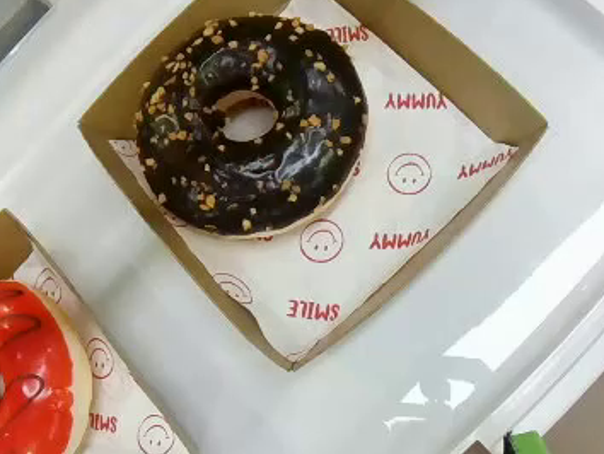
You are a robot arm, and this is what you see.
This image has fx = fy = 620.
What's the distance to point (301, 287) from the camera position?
24.6 cm
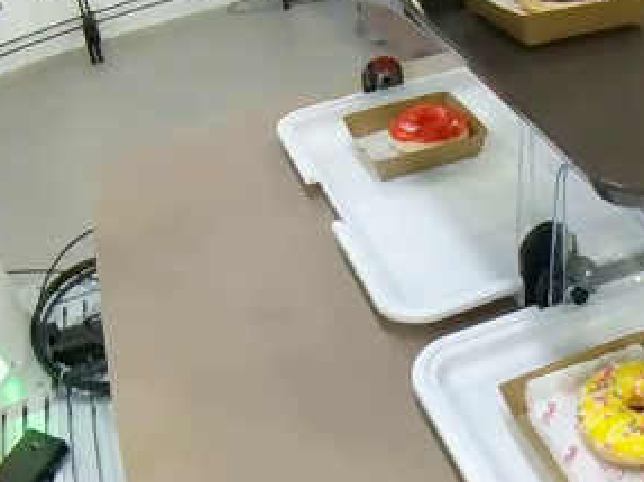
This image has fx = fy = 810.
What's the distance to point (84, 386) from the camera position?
93.7 cm
